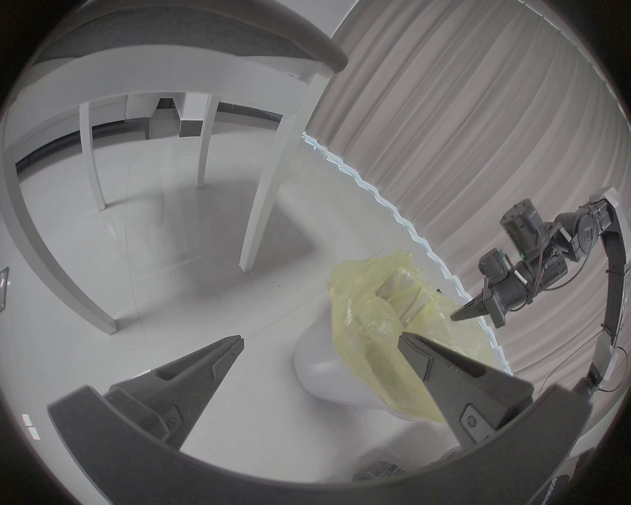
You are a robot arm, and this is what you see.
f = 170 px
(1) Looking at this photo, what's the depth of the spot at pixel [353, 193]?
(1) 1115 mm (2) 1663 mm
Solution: (1) 1115 mm
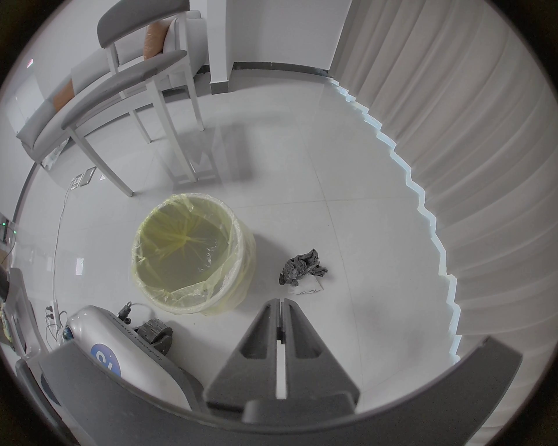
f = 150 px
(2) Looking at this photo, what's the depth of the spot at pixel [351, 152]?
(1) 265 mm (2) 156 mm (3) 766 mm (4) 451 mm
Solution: (3) 766 mm
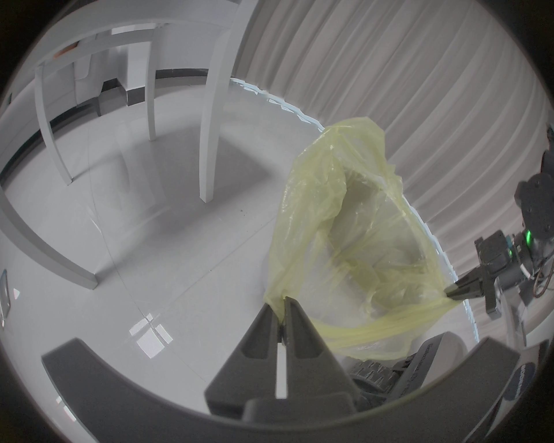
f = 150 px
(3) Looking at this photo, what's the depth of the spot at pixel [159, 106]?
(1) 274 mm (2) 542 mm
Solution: (2) 542 mm
